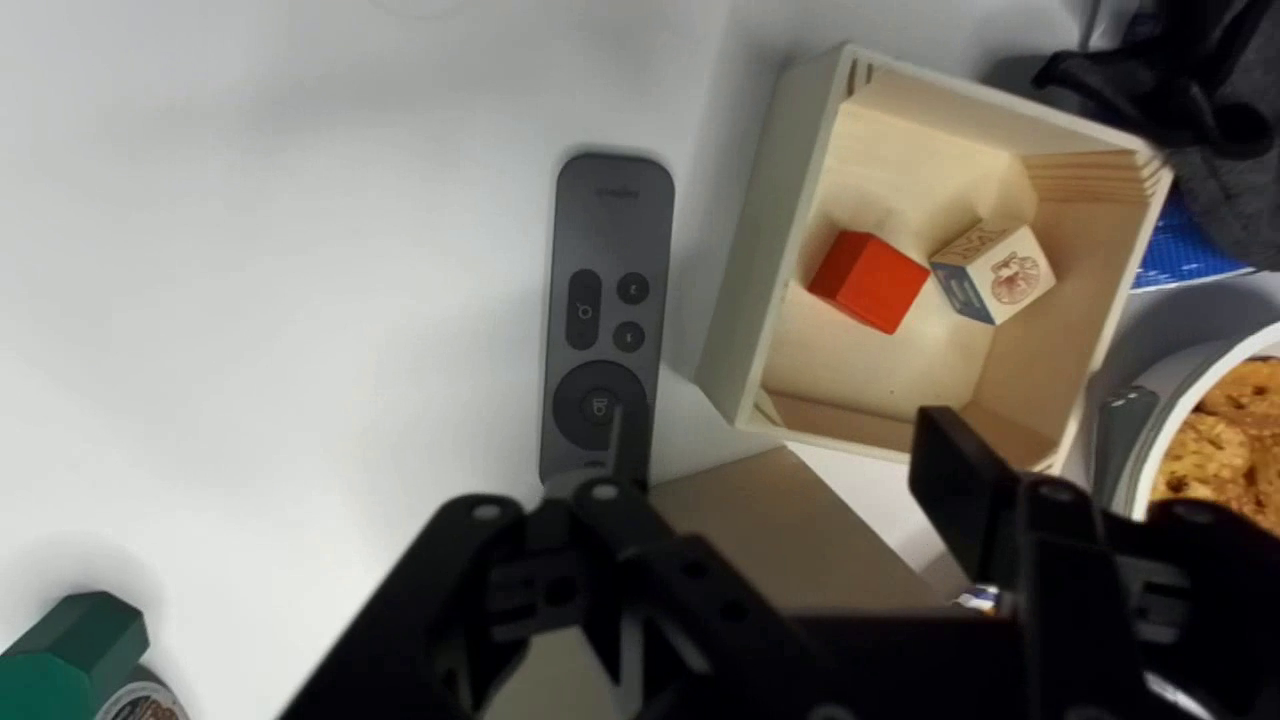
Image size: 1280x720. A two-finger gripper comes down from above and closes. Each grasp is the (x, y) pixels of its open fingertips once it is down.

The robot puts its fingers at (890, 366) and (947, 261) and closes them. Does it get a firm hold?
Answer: No

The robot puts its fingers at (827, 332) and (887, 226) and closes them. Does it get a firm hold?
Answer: Yes

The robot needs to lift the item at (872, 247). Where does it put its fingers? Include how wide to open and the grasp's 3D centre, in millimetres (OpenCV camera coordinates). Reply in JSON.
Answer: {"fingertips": [[810, 356], [904, 199]], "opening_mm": 75, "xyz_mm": [89, -35, 306]}

